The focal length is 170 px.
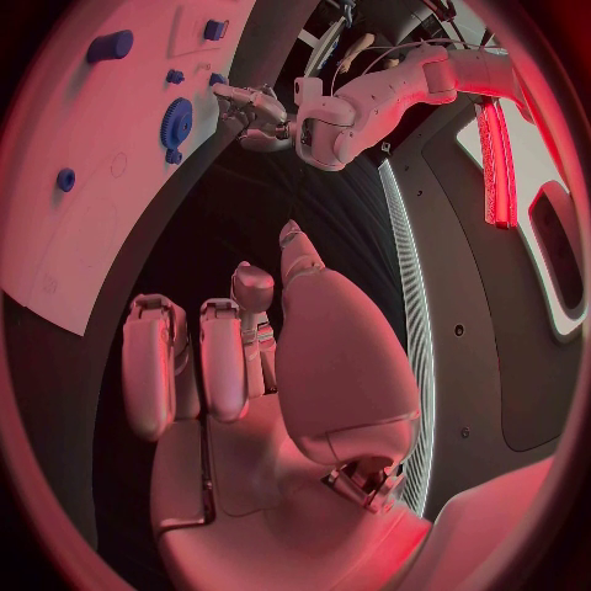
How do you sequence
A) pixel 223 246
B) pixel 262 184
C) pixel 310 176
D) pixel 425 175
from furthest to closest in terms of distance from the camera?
pixel 425 175, pixel 310 176, pixel 262 184, pixel 223 246

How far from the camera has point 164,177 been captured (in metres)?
0.20

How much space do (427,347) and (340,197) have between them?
1.22m

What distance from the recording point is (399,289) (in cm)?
138.7

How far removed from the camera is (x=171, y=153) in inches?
6.81

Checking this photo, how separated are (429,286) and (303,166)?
1.37 meters

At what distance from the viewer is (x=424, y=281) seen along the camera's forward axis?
1.28 m

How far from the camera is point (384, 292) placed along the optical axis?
47.61 inches

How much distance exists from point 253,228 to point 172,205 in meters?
0.47

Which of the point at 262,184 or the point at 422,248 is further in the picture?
the point at 422,248

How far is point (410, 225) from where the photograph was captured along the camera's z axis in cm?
158.6

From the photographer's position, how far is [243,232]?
2.287 feet

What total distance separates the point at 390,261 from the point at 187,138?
1684 mm

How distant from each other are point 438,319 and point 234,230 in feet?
5.17

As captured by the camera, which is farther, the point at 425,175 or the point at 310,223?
the point at 425,175

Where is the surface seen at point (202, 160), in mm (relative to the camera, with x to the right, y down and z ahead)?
(-208, -256, 311)

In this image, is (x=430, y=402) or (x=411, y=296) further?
(x=411, y=296)

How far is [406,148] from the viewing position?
74.27 inches

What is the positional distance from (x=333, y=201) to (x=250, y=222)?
71.7cm

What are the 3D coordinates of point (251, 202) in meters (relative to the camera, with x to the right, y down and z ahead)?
(-0.191, -0.367, 0.757)

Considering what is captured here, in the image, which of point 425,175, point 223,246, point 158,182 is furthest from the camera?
point 425,175

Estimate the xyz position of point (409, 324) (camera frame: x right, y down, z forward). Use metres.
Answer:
(1.046, 0.204, 1.240)

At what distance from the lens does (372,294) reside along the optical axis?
3.580ft
